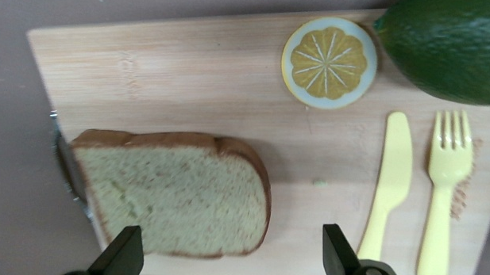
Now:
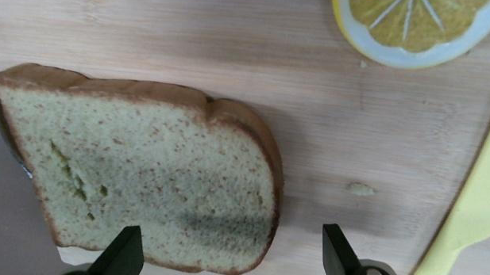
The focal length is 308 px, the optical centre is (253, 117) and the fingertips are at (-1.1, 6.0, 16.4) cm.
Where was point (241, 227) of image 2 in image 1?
[246, 219]
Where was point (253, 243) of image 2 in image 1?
[256, 229]
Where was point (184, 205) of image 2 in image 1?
[207, 210]
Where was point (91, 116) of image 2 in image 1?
[141, 160]
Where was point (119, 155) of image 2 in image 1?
[160, 183]
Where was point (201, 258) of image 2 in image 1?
[221, 247]
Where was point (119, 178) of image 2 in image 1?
[161, 199]
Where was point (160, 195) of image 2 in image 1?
[190, 206]
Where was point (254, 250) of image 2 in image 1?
[257, 234]
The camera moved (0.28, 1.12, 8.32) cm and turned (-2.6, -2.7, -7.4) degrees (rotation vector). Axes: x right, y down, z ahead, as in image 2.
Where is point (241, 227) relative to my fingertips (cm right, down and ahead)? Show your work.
Same point in image 1: (246, 219)
Lens distortion: small
Corrected for the turn = (246, 219) rotated by (2.6, 2.7, 7.4) degrees = (248, 203)
Shift in y = 203 - 227 = -24 px
Pixels from centre = 203 - 117 = 86 px
Depth = (focal length × move down - pixels from centre × move ahead) / shift = (308 × 1.12 - 86 × 8.32) / (-24) = (344.96 - 715.52) / (-24) = -370.56 / (-24) = 15.4 cm
Right of the camera = (x - centre x) × depth / focal length = (241 - 253) × 15.4 / 308 = -0.6 cm
Down from the camera = (y - centre y) × depth / focal length = (227 - 117) × 15.4 / 308 = 5.5 cm
Offset = (right, down, depth) - fingertips = (-0.6, 5.5, 15.4) - (-1.1, 6.0, 16.4) = (0.5, -0.5, -1.0) cm
Between the fingers? yes
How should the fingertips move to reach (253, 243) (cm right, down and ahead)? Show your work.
Same point in image 1: (256, 229)
Lens distortion: small
Corrected for the turn = (256, 229) rotated by (2.6, 2.7, 7.4) degrees = (257, 214)
Shift in y = 214 - 243 = -29 px
Pixels from centre = 214 - 117 = 97 px
Depth = (focal length × move down - pixels from centre × move ahead) / shift = (308 × 1.12 - 97 × 8.32) / (-29) = (344.96 - 807.04) / (-29) = -462.08 / (-29) = 15.9 cm
Right of the camera = (x - centre x) × depth / focal length = (253 - 253) × 15.9 / 308 = 0.0 cm
Down from the camera = (y - centre y) × depth / focal length = (243 - 117) × 15.9 / 308 = 6.5 cm
Offset = (right, down, depth) - fingertips = (0.0, 6.5, 15.9) - (-1.1, 6.0, 16.4) = (1.1, 0.5, -0.5) cm
Between the fingers? yes
